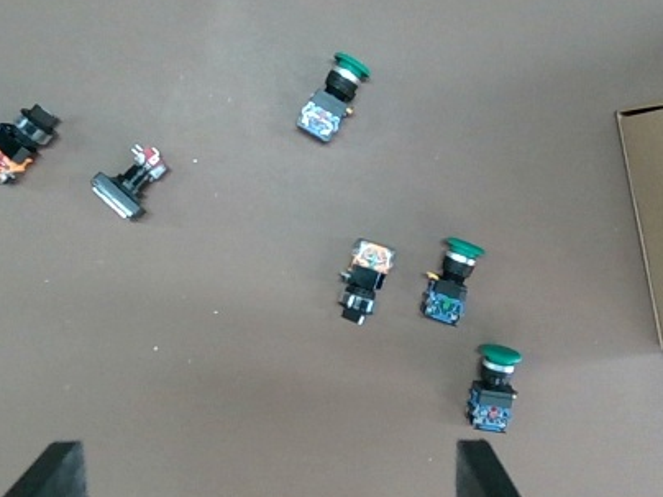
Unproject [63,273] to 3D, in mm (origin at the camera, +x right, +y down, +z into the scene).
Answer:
(-256, 24, 598)

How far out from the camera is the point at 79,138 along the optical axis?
0.588 m

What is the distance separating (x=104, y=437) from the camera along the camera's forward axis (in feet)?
2.017

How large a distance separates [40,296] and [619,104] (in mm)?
591

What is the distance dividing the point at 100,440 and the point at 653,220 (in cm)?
57.0

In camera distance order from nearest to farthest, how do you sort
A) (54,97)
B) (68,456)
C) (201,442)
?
1. (68,456)
2. (54,97)
3. (201,442)

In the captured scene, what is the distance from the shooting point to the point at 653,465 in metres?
0.657

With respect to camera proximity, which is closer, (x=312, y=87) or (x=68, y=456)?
(x=68, y=456)

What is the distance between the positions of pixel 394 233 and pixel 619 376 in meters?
0.271

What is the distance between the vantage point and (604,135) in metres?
0.625

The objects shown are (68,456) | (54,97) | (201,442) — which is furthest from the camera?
(201,442)

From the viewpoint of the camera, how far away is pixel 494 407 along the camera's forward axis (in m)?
0.613

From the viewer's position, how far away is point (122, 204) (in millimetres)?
571

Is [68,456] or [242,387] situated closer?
[68,456]

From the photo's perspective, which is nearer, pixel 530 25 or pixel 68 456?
pixel 68 456

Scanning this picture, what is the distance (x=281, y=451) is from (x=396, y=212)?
0.855 ft

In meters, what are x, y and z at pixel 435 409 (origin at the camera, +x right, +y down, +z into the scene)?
(0.103, 0.159, 0.636)

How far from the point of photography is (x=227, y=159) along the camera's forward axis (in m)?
0.600

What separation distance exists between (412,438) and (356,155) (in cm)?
28.5

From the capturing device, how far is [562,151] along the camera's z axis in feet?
2.044

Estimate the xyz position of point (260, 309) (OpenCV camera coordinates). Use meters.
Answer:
(-0.069, 0.058, 0.615)

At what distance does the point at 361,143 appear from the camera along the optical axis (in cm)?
60.8

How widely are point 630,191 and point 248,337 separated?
0.402 meters
